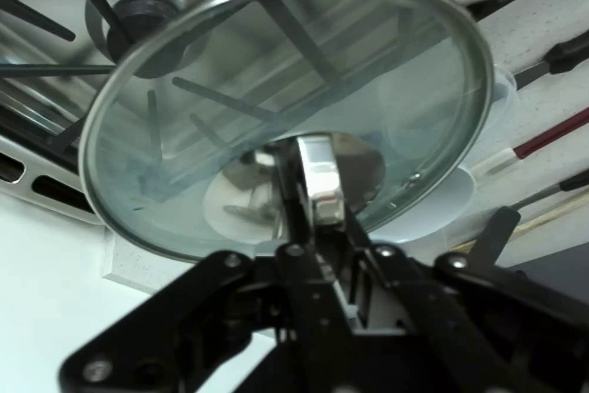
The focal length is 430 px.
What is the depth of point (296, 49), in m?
0.149
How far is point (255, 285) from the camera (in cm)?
11.9
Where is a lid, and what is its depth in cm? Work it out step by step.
Location: (346, 53)
Edge pixels: (80, 151), (492, 68)
Size in pixels = √((492 − 80)² + (151 − 68)²) = 420 px
True size ≈ 16.4 cm
Distance = focal length × true size ÷ size in pixels = 430 × 16.4 ÷ 420 = 16.8 cm
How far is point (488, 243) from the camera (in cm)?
66.1
